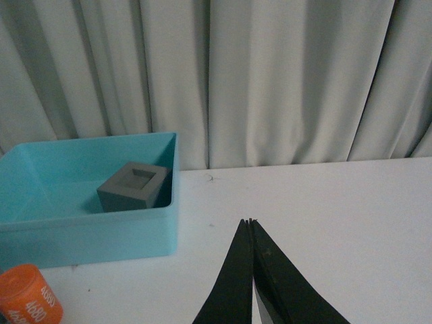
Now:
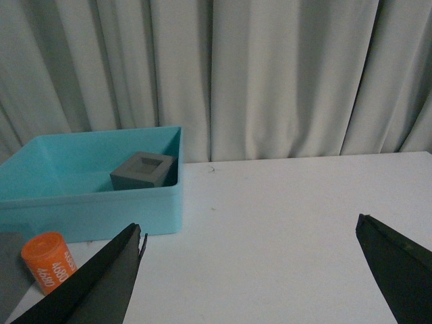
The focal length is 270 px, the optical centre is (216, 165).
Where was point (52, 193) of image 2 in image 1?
[36, 206]
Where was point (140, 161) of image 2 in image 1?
[131, 173]
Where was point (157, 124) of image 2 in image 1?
[150, 128]
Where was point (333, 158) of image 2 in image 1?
[341, 164]
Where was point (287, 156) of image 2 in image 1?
[291, 162]
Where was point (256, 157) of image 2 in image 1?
[258, 164]
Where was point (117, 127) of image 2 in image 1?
[106, 132]
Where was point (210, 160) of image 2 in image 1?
[208, 167]
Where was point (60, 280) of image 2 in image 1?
[36, 320]
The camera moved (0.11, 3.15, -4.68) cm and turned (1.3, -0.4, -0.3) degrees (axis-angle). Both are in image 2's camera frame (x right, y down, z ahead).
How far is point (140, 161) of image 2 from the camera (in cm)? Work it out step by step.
In image 1: (131, 173)
Lens distortion: small
Without the rotation = (131, 173) rotated by (-1.3, 0.4, 0.3) degrees = (133, 179)
Shift in y = 179 - 161 = 18 px
Pixels from centre = 179 - 165 = 14 px
Depth = (focal length * move down - pixels from centre * move ahead) / shift = (270 * 3.15 - 14 * (-4.68)) / 18 = (850.5 - (-65.52)) / 18 = 916.02 / 18 = 50.9 cm
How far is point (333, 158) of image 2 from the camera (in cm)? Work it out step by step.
In image 1: (341, 164)
Lens distortion: small
Without the rotation = (341, 164) rotated by (-1.3, 0.4, 0.3) degrees = (343, 171)
Shift in y = 171 - 158 = 13 px
Pixels from centre = 171 - 165 = 6 px
Depth = (focal length * move down - pixels from centre * move ahead) / shift = (270 * 3.15 - 6 * (-4.68)) / 13 = (850.5 - (-28.08)) / 13 = 878.58 / 13 = 67.6 cm
